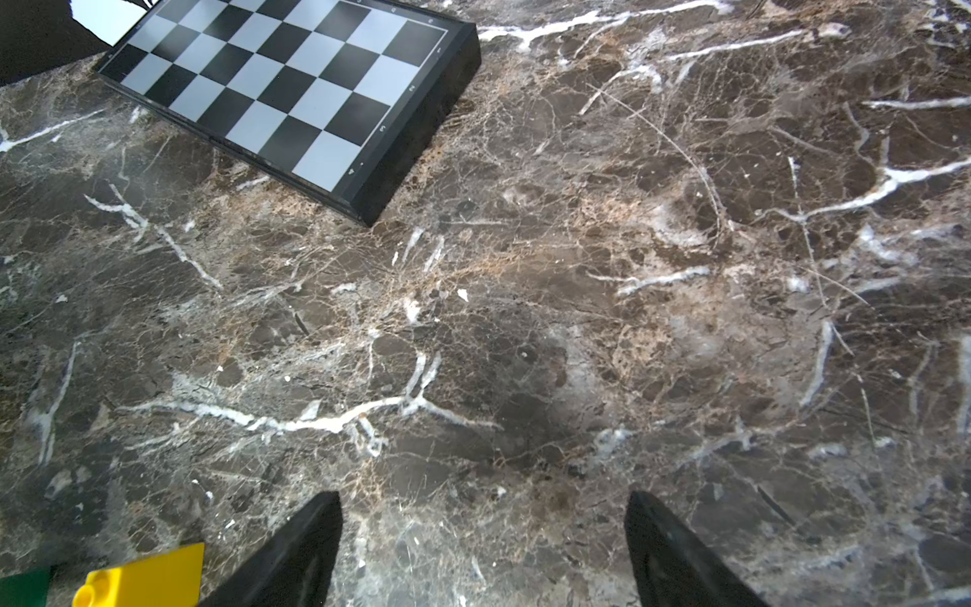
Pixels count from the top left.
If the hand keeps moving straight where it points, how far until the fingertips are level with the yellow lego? Around 2.3 centimetres forward.
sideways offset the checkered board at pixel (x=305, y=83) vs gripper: About 11.9 centimetres left, I think.
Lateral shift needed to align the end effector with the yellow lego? 14.5 centimetres left.
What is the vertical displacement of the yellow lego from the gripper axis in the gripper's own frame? 8.1 centimetres down in the tool frame.
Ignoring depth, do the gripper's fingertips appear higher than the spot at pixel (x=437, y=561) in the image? Yes.
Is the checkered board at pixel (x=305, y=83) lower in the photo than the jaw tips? No.
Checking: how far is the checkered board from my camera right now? The depth is 22.8 centimetres.
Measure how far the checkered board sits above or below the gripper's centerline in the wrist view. Should be 11.3 centimetres up.
